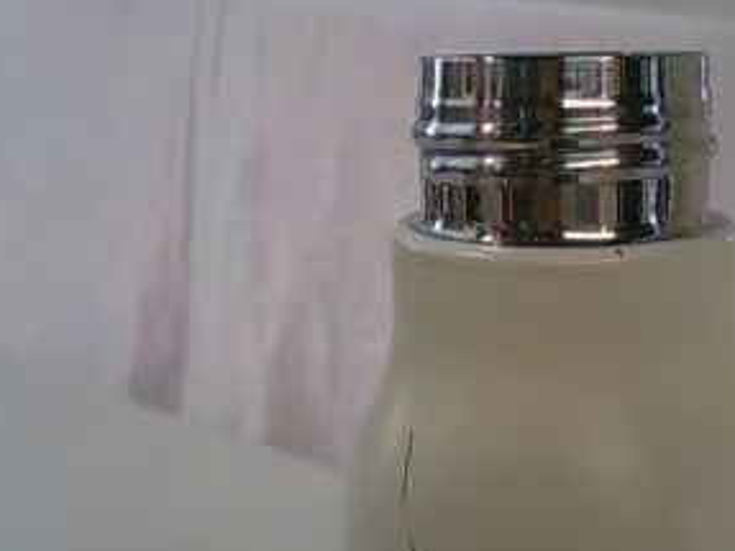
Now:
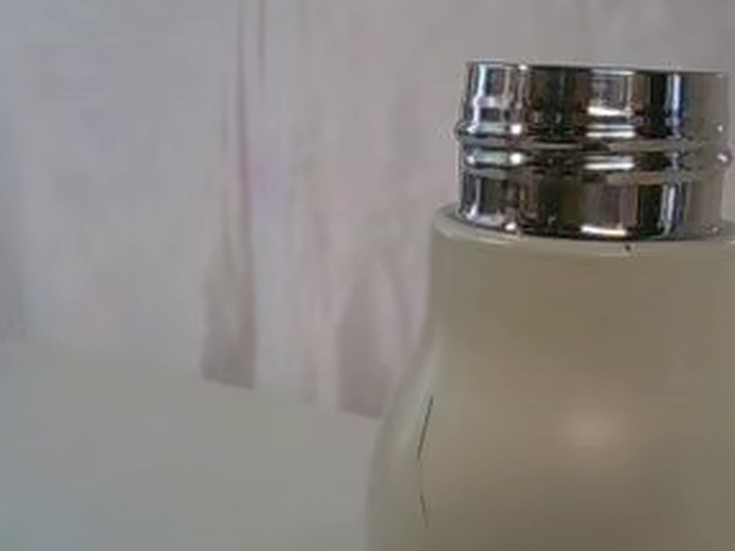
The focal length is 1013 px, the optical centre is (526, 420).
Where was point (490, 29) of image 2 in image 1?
hidden
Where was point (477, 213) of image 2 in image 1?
moved
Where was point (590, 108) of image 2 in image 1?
moved
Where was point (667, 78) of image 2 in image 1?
moved
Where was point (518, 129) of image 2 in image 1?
moved
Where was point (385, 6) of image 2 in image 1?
[342, 49]
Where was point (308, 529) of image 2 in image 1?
out of view
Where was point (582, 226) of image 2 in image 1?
moved
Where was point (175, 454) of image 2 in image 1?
[93, 481]
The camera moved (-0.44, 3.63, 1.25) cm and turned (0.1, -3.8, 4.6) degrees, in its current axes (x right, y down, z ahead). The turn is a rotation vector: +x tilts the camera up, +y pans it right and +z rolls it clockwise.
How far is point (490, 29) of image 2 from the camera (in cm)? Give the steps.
Same point in image 1: hidden, so can't triangulate
Depth by eye ≈ 62.2 cm
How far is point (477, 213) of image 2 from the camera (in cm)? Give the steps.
Same point in image 1: it moved, so can't triangulate
Depth by eye ≈ 14.5 cm
